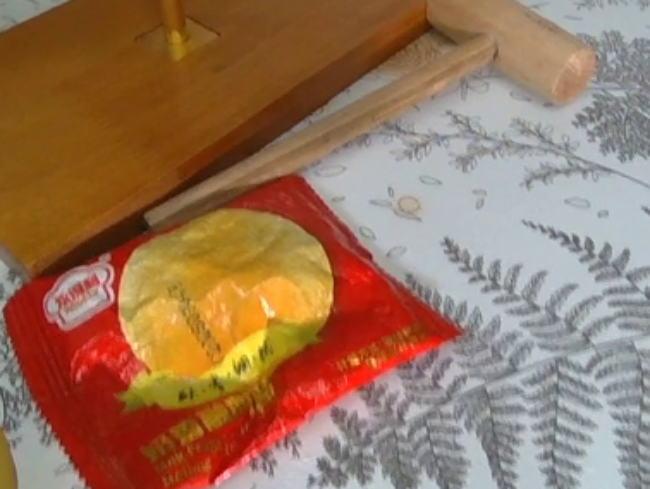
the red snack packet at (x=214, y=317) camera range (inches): 7.4
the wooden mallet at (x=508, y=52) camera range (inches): 10.3
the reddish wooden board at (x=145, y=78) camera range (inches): 10.0
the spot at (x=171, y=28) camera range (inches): 10.3
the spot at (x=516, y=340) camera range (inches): 7.8
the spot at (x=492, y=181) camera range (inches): 9.4
